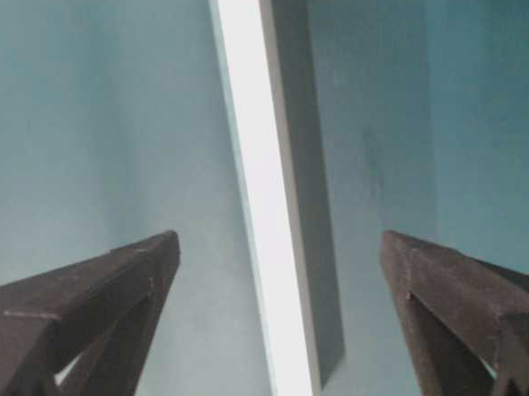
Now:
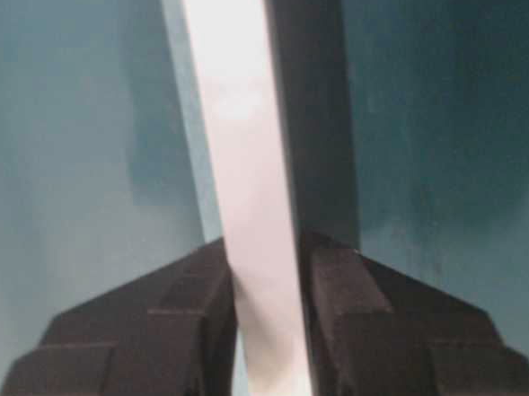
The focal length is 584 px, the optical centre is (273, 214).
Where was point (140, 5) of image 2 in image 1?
[197, 12]
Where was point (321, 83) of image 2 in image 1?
[304, 57]
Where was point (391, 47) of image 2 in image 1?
[345, 35]
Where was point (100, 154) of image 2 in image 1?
[170, 104]
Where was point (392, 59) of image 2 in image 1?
[346, 42]
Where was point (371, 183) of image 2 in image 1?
[337, 120]
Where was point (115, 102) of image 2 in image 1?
[180, 71]
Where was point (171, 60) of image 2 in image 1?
[215, 45]
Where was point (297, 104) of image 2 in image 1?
[291, 71]
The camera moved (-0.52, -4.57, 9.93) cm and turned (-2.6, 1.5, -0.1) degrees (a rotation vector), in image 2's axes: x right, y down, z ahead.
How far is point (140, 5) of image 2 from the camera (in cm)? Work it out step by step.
Same point in image 1: (197, 12)
Lens distortion: small
Corrected for the turn = (197, 12) rotated by (2.6, -1.5, 0.1) degrees = (180, -19)
Disparity in x = 180 - 140 = 40 px
Pixels from centre = 180 - 273 = -93 px
Depth = (focal length × move right - pixels from centre × move ahead) / disparity = (584 × (-0.52) - (-93) × 9.93) / 40 = (-303.68 - (-923.49)) / 40 = 619.81 / 40 = 15.5 cm
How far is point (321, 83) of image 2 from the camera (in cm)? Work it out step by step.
Same point in image 1: (304, 57)
Lens distortion: small
Corrected for the turn = (304, 57) rotated by (2.6, -1.5, 0.1) degrees = (289, 28)
Disparity in y = 28 - 83 = -55 px
Pixels from centre = 28 - 214 = -186 px
Depth = (focal length × move down - pixels from centre × move ahead) / disparity = (584 × (-4.57) - (-186) × 9.93) / (-55) = (-2668.88 - (-1846.98)) / (-55) = -821.9 / (-55) = 14.9 cm
